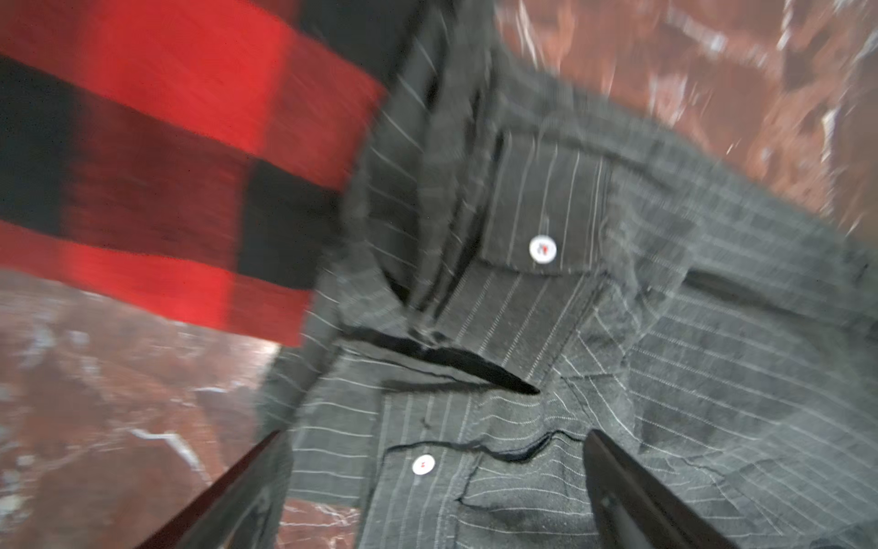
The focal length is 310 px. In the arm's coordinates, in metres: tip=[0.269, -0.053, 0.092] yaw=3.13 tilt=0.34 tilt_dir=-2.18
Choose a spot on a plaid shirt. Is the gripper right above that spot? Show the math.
Plaid shirt: pixel (142, 142)
Spot straight below the gripper: (408, 355)
Offset right in the image: about -0.078 m
Offset up in the image: about 0.085 m
Image right, in the arm's axes = (cos(yaw), sin(yaw)) = (cos(3.13), sin(3.13)) = (-1.000, 0.012)
Image up, in the arm's axes = (-sin(yaw), cos(yaw)) = (-0.012, -1.000)
Move = offset right * image right + offset up * image up = -0.078 * (-1.000, 0.012) + 0.085 * (-0.012, -1.000) = (0.077, -0.086) m
Target = tip + move = (0.269, -0.053) + (0.077, -0.086) = (0.346, -0.139) m
Length of the move = sqrt(0.077^2 + (-0.086)^2) = 0.115 m
Lined up (within 0.02 m)? 0.115 >= 0.02, so no
